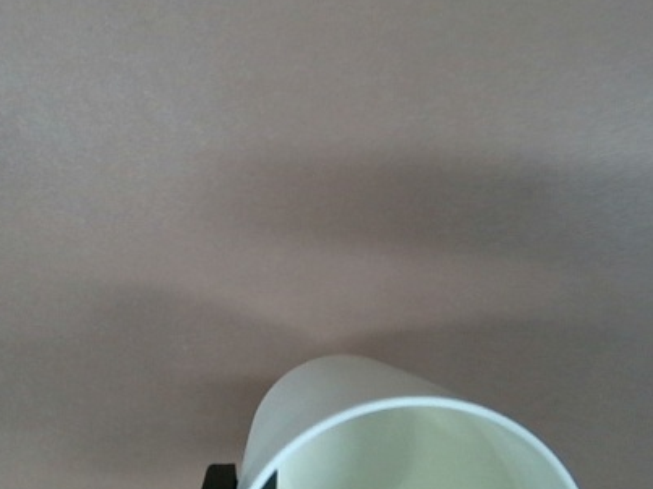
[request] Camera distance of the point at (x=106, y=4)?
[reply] 21.7 centimeters
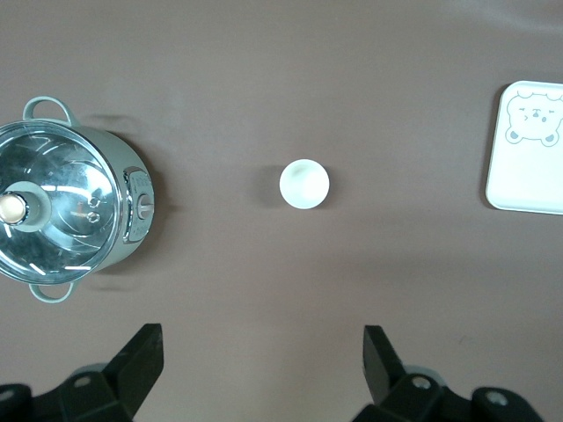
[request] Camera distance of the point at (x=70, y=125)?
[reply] 49.6 centimeters
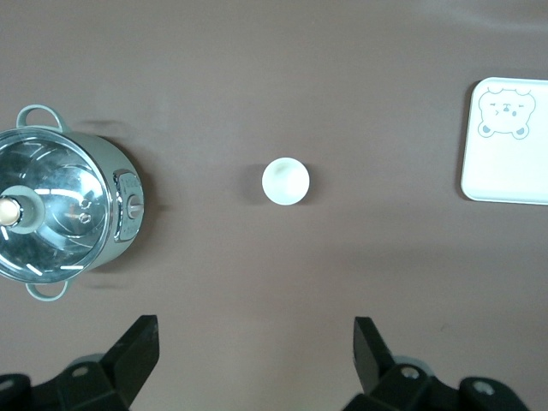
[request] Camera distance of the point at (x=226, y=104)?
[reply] 61.3 centimeters
